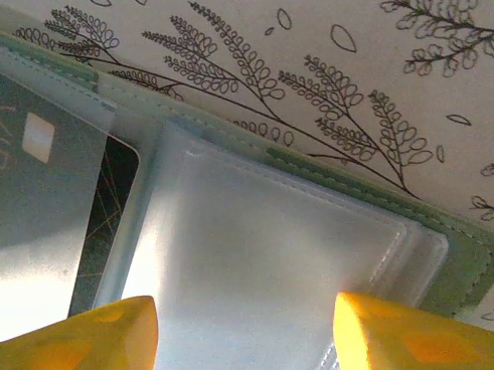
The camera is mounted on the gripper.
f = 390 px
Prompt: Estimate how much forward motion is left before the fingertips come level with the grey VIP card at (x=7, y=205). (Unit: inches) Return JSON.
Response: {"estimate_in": 1.0}

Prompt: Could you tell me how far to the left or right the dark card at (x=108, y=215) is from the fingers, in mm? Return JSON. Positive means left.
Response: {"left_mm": 36}

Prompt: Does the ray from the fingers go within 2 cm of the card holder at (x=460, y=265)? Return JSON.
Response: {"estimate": false}

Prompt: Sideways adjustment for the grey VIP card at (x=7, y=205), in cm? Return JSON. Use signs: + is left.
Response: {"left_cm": 6.7}

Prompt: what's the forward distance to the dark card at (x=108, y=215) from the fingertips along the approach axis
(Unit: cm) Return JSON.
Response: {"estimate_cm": 1.8}

